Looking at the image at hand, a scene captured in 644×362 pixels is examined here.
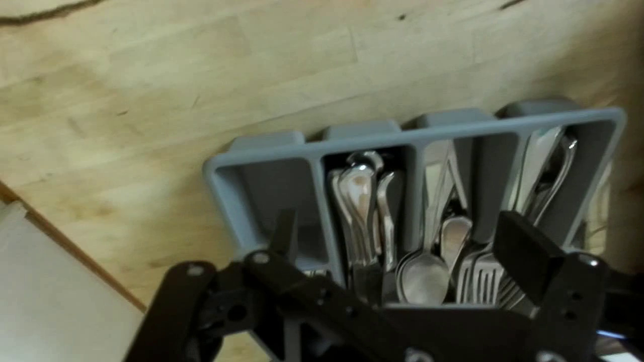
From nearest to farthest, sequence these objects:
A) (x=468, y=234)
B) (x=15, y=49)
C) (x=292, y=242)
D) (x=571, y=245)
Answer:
(x=292, y=242)
(x=15, y=49)
(x=468, y=234)
(x=571, y=245)

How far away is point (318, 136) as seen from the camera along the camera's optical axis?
0.859ft

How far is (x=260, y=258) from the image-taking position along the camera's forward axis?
0.374ft

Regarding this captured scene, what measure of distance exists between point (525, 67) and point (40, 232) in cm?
193.9

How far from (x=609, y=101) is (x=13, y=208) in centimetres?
192.1

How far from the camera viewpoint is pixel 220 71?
0.227 meters

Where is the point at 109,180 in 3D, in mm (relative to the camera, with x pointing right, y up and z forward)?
(-162, 2, 279)

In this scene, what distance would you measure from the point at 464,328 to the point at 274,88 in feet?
0.617

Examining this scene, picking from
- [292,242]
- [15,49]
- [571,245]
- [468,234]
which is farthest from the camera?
[571,245]

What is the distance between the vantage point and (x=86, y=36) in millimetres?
210

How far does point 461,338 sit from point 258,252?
0.062 metres

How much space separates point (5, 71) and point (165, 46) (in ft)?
0.325

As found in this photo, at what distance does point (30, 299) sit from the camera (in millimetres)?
1484

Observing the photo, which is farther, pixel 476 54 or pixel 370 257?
pixel 370 257

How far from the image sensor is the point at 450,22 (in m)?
0.215

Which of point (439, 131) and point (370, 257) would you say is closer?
point (439, 131)

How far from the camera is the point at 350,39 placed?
218mm

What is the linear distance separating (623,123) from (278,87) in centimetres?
20.6

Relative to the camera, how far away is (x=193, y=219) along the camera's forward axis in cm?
31.2

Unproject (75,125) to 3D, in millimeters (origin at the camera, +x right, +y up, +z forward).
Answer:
(-167, 38, 248)

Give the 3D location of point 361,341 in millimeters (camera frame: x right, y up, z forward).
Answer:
(7, -32, 74)

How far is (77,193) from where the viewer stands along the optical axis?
287mm

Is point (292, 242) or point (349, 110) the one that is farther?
point (349, 110)
